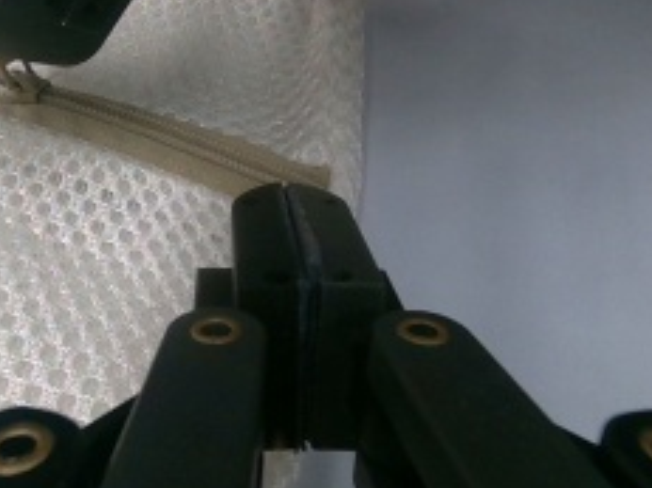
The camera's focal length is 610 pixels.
| farther from lens, point (43, 29) or point (111, 94) | Point (111, 94). |
| point (427, 212) camera distance | 0.129m. |
| point (43, 362) depth (from camera) | 0.090m. |
